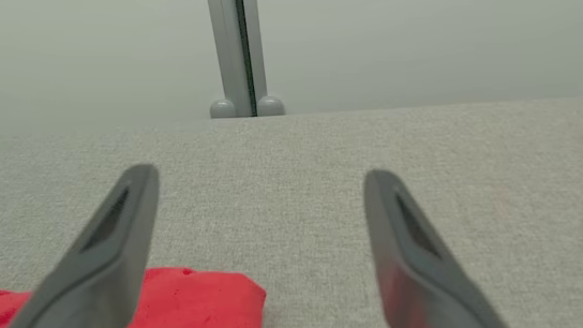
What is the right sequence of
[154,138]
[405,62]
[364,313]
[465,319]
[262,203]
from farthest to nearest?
[405,62] → [154,138] → [262,203] → [364,313] → [465,319]

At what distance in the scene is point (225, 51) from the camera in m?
0.725

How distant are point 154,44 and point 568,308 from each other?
0.611m

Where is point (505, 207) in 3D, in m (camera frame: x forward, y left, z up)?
(0.326, -0.130, -0.026)

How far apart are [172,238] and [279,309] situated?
0.090 metres

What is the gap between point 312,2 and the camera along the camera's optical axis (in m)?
0.678

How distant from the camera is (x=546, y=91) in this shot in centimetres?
72.5

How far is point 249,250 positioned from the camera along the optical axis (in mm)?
305

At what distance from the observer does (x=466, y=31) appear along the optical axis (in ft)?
2.254

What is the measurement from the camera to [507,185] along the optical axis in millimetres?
344

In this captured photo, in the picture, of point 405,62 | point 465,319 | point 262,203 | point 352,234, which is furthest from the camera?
point 405,62

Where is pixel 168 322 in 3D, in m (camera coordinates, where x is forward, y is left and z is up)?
(0.227, 0.054, -0.069)

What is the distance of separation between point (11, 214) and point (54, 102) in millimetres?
472

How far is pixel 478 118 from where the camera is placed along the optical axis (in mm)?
436

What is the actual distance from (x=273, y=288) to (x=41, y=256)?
0.149 metres

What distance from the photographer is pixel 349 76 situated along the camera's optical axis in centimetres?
73.4

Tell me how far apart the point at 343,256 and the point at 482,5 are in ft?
1.631

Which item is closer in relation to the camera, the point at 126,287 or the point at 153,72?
the point at 126,287

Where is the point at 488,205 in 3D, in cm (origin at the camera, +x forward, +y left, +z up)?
(32.9, -12.1, -2.5)

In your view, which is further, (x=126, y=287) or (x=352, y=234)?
(x=352, y=234)

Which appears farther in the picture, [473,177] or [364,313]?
[473,177]

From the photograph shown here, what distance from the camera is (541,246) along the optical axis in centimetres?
29.6

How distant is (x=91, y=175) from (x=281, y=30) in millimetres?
386
